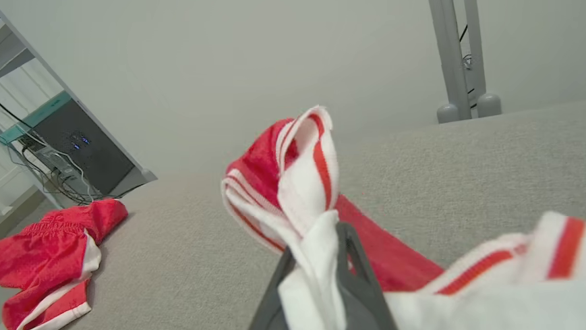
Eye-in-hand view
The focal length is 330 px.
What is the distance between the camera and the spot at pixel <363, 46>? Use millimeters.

~620mm

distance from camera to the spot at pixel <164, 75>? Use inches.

~33.3in

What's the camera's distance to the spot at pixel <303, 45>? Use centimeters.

~66.2cm

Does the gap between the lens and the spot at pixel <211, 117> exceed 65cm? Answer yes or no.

yes

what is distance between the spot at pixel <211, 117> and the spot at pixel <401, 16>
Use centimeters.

~52.3cm

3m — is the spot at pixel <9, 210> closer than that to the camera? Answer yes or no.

yes

